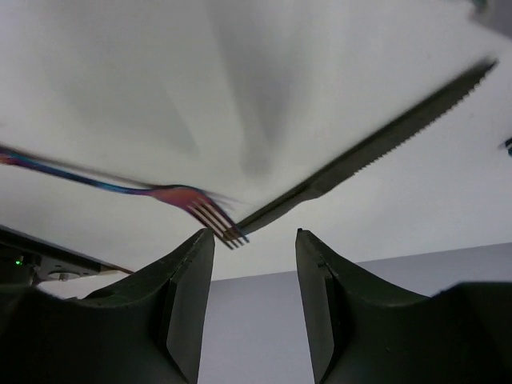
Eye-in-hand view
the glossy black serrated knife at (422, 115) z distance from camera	14.3cm
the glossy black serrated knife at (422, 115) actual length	19.1cm
